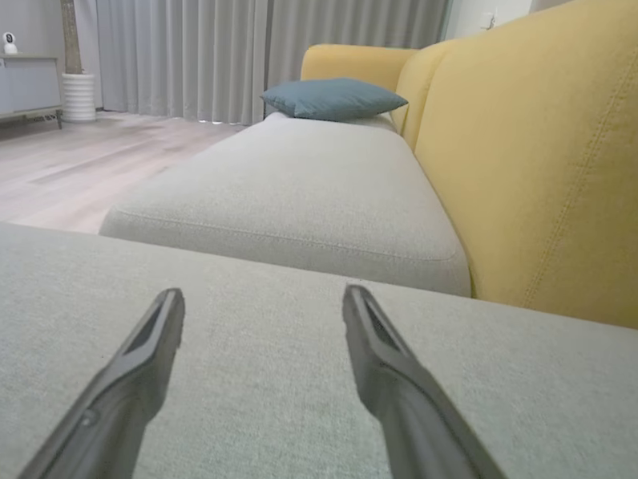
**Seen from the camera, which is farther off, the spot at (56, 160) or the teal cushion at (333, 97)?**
The spot at (56, 160).

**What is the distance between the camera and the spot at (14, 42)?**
About 2.51 m.

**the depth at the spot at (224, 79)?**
About 3.58 m.

